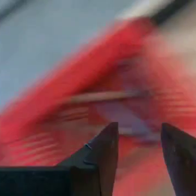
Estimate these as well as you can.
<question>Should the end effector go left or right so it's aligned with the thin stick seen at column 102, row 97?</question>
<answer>It's left for the thin stick seen at column 102, row 97.</answer>
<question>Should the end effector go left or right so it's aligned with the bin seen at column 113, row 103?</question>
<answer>It's left for the bin seen at column 113, row 103.</answer>
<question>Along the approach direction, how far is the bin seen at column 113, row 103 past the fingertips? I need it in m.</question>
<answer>0.081 metres along the approach axis.</answer>
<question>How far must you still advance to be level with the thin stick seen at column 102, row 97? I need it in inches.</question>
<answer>Still 3.3 inches.</answer>
